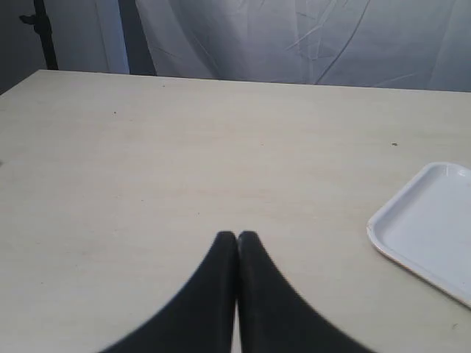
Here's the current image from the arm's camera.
1. How far to the side of the end effector does the tray at (426, 220) lie? Answer in a sentence.
The left-right offset of the tray at (426, 220) with respect to the end effector is 19.3 cm to the right.
2. How far does the camera sit from the tray at (426, 220)? Answer in a sentence.
The tray at (426, 220) has a depth from the camera of 37.0 cm.
